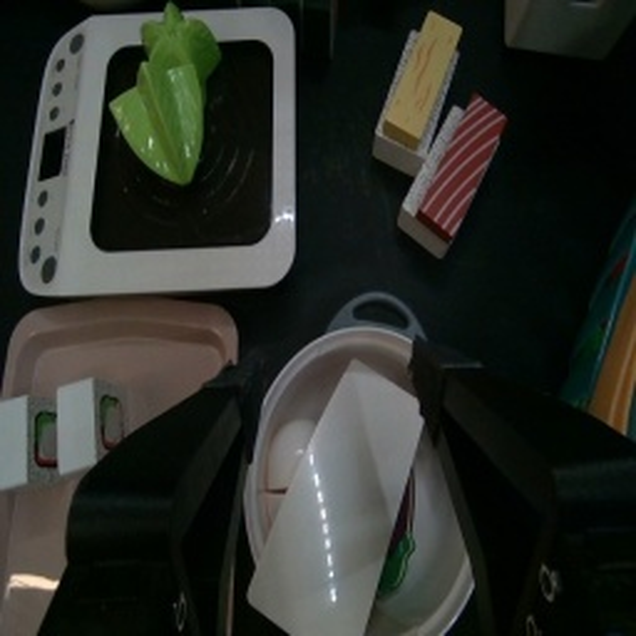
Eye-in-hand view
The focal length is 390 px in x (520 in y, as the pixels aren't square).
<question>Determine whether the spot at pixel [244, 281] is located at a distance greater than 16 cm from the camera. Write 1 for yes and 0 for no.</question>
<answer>1</answer>
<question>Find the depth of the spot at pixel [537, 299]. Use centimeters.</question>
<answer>25.4 cm</answer>
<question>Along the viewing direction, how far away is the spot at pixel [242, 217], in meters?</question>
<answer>0.249 m</answer>
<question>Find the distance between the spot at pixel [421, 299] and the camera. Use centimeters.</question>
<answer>25.7 cm</answer>
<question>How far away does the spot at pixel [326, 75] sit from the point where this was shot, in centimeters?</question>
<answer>29.8 cm</answer>
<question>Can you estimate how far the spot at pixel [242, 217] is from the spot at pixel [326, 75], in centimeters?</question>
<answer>11.7 cm</answer>
